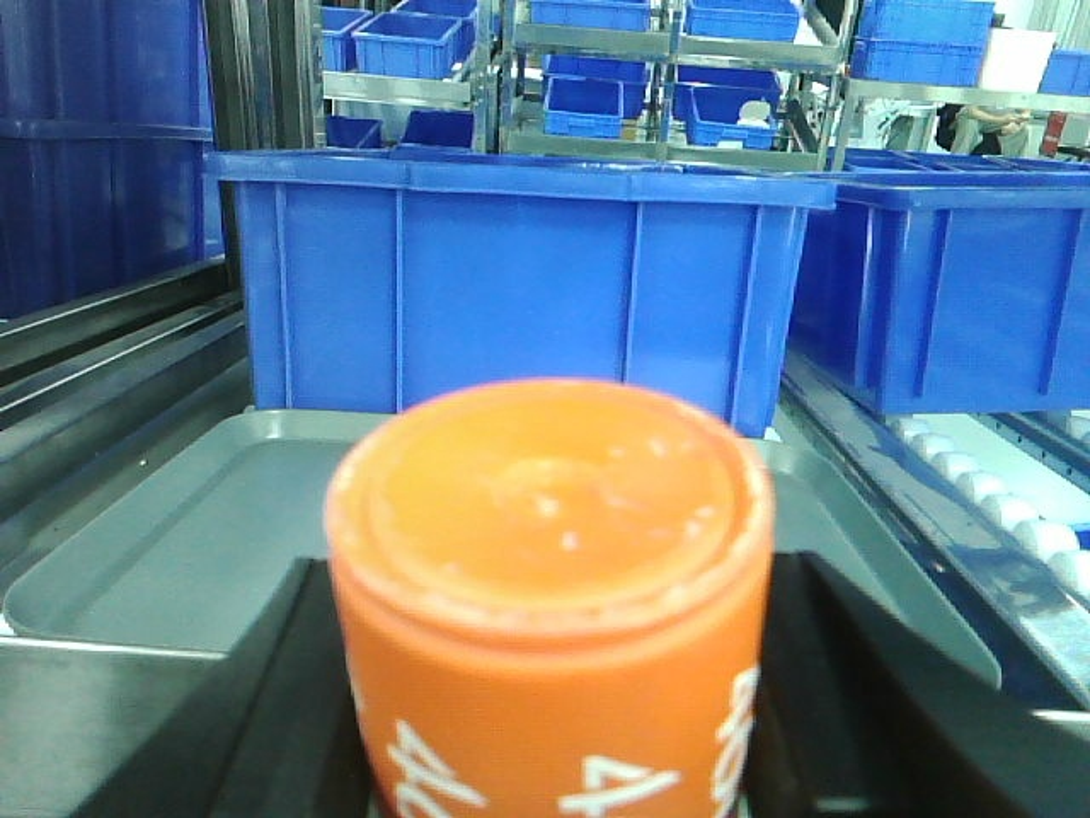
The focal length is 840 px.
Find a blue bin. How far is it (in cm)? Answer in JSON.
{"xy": [511, 280], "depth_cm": 48.9}
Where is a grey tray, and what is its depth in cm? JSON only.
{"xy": [154, 563], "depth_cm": 36.8}
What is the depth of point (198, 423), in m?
0.563
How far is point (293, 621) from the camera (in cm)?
9.6
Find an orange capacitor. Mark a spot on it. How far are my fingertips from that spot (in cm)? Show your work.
Where the fingertips would meet: pixel (546, 591), depth ≈ 12.0 cm
Orange capacitor: pixel (549, 580), depth ≈ 7.2 cm
Forward = object depth − fingertip depth = 7.2 − 12.0 = -4.8 cm
Right of the fingertips ≈ 0.0 cm
Down from the fingertips ≈ -1.3 cm
Total distance = √(forward² + right² + down²) = √((-4.8)² + 0.0² + (-1.3)²) = 5.0 cm
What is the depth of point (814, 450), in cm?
52.1
